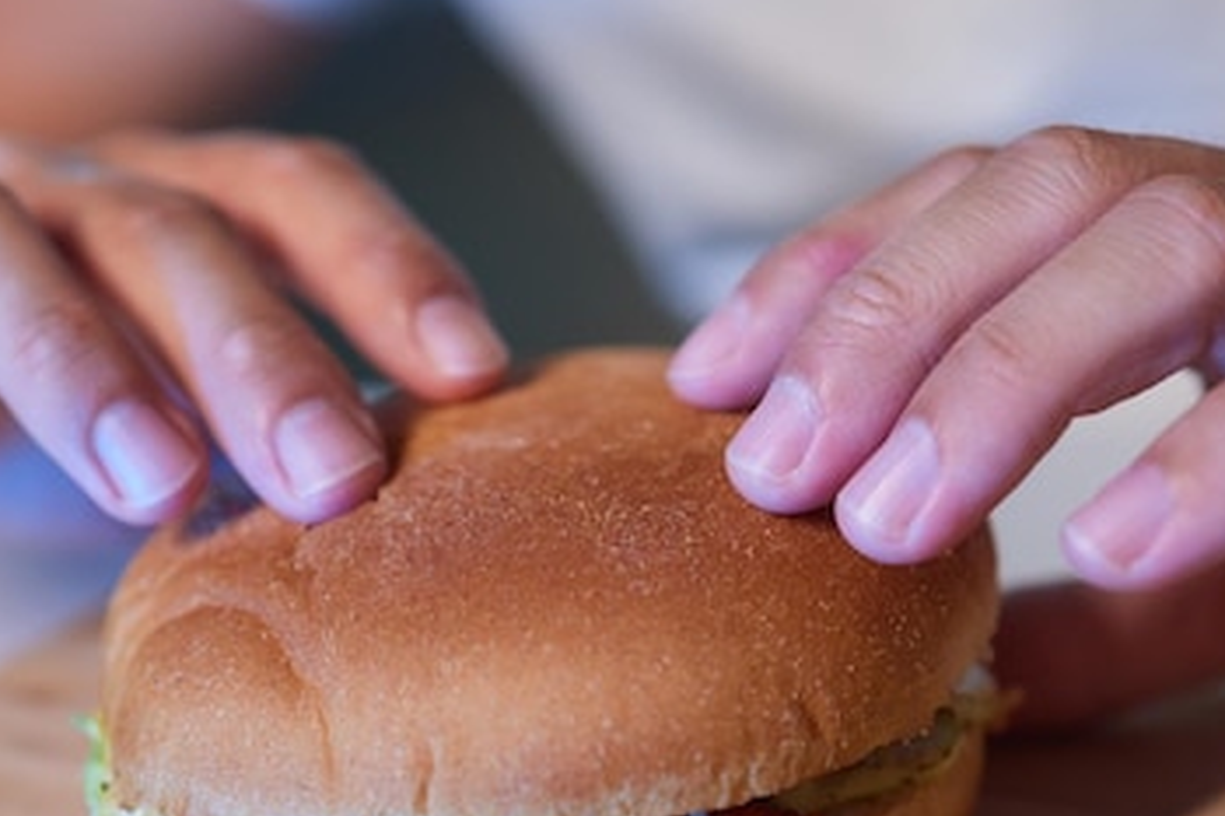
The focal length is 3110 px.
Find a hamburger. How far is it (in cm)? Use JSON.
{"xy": [537, 730], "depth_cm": 37.2}
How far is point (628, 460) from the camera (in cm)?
40.6
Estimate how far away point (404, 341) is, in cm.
44.6
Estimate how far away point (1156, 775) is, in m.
0.460
